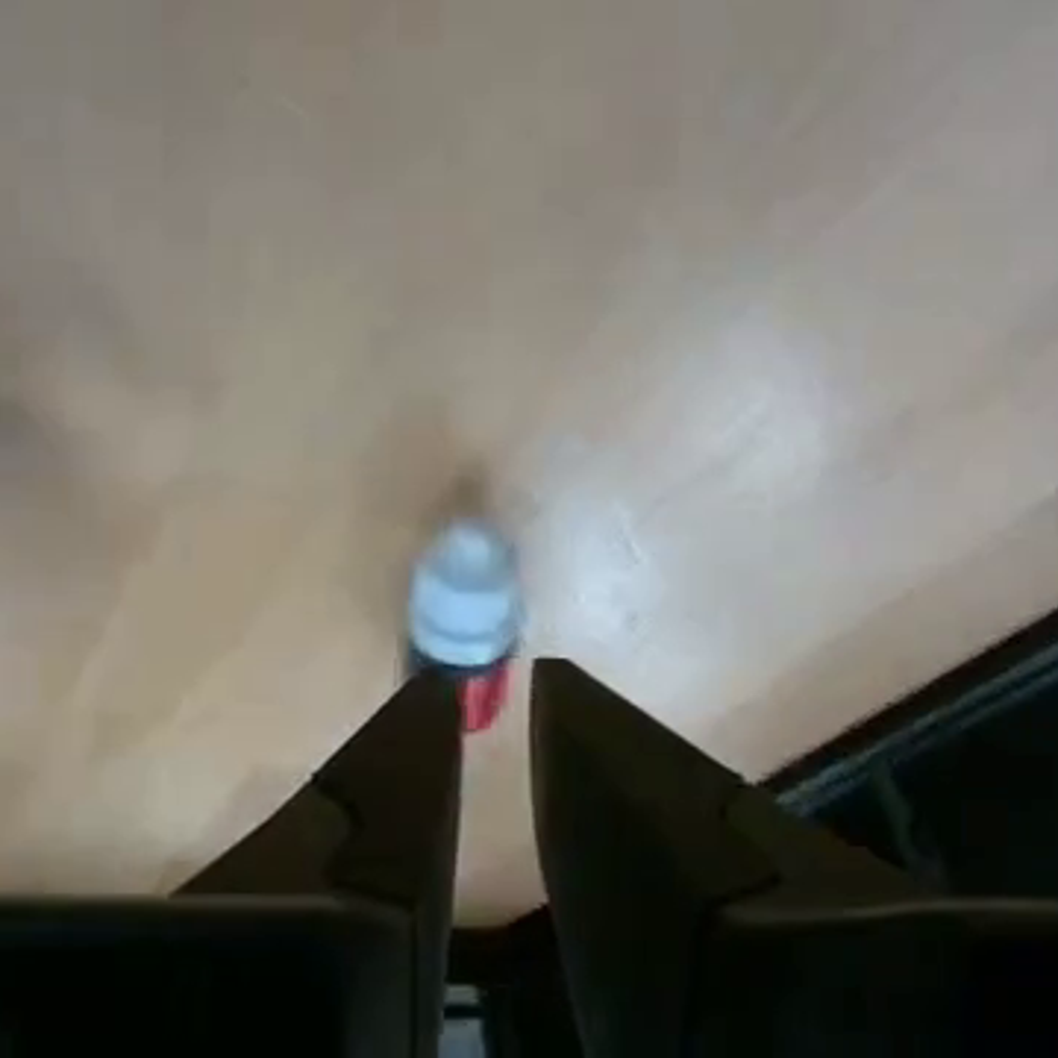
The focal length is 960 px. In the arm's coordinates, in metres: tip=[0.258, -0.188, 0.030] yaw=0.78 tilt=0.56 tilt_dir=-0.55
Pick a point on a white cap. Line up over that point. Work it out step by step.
White cap: at (462, 601)
Spot straight below the gripper: (433, 446)
Error right in the picture ≈ 0.004 m
Error up in the picture ≈ -0.025 m
Picture right, in the arm's axes = (cos(yaw), sin(yaw)) = (cos(0.78), sin(0.78)) = (0.711, 0.703)
Picture up, in the arm's axes = (-sin(yaw), cos(yaw)) = (-0.703, 0.711)
Move = error right × picture right + error up × picture up = 0.004 × (0.711, 0.703) + (-0.025) × (-0.703, 0.711) = (0.020, -0.015) m
Target = tip + move = (0.258, -0.188) + (0.020, -0.015) = (0.278, -0.203) m
Distance to move = √(0.020² + (-0.015)²) = 0.025 m
Lined up before moving (within 0.02 m)? 0.025 ≥ 0.02, so no
